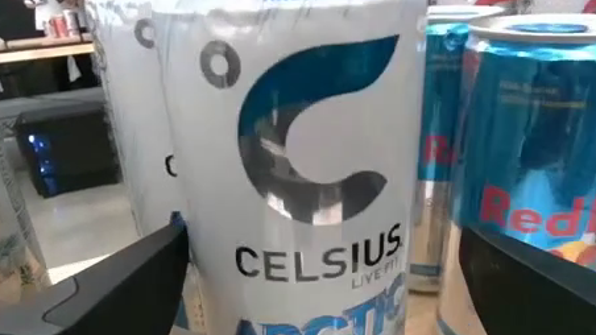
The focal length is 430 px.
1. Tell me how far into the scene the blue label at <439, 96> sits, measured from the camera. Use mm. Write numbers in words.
One hundred sixty-seven millimetres
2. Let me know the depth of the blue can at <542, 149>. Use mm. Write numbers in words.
One hundred twenty-three millimetres
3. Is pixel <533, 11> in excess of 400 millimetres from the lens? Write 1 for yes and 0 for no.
0
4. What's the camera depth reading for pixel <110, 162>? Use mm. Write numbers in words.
Two thousand five hundred eleven millimetres
